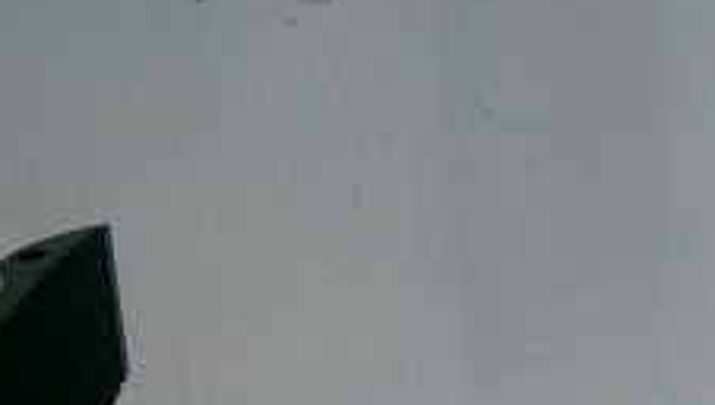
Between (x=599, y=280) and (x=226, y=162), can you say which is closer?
(x=226, y=162)

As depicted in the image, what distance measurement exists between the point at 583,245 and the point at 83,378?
11.98 inches

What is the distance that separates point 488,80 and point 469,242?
0.269ft

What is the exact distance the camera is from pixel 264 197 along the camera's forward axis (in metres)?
0.334

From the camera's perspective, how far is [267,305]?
13.96 inches

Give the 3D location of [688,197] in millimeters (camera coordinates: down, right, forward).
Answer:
(-2, 168, 348)

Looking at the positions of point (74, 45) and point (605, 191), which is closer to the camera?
point (74, 45)

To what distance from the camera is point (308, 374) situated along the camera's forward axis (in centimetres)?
37.1

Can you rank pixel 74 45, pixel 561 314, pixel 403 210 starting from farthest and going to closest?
pixel 561 314
pixel 403 210
pixel 74 45

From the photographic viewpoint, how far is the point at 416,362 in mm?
372

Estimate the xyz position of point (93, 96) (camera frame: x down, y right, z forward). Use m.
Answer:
(-0.048, -0.120, 0.313)

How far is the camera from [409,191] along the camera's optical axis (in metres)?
0.337

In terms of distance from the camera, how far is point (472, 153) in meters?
0.333

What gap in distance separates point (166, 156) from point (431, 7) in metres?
0.140

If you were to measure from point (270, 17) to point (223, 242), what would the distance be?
0.111m

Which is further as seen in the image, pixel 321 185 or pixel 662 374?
pixel 662 374

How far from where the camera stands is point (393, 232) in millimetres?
345

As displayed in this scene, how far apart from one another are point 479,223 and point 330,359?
10.8 cm

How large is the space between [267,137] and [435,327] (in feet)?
0.441

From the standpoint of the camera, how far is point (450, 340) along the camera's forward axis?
36.8cm

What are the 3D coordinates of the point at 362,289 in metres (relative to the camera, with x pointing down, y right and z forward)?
(0.045, 0.002, 0.354)

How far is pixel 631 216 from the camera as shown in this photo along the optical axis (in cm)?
35.0

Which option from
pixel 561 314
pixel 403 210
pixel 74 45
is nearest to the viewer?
pixel 74 45
